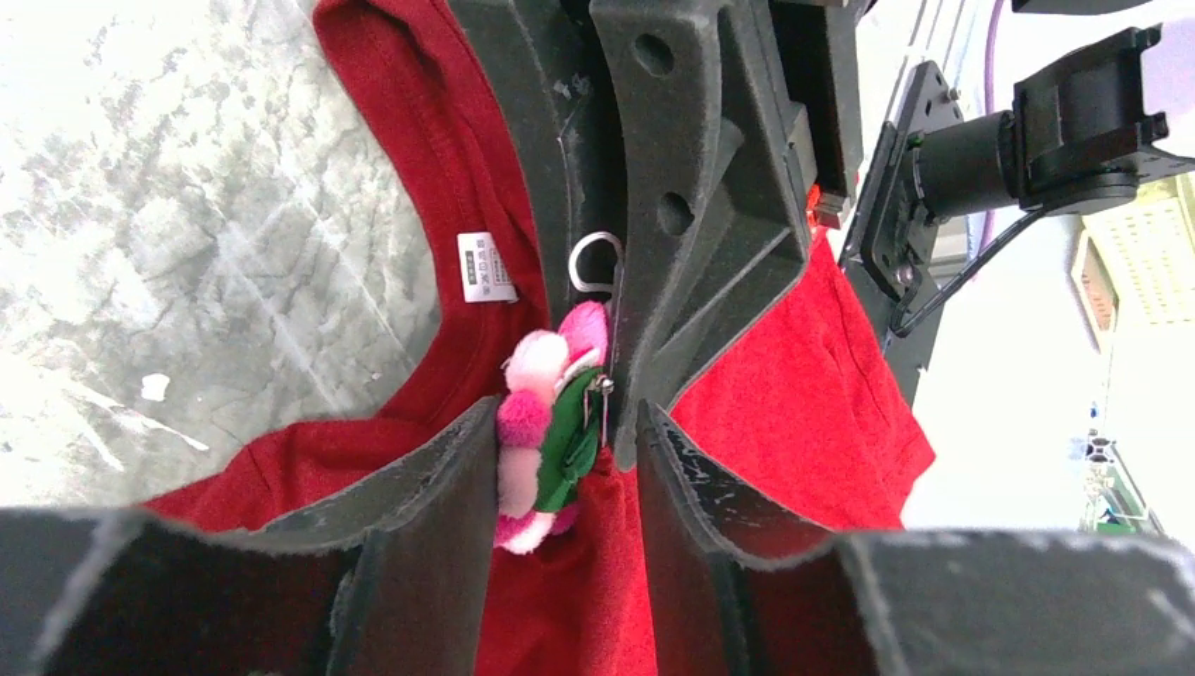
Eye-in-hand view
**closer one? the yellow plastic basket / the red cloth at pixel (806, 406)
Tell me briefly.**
Looks like the red cloth.

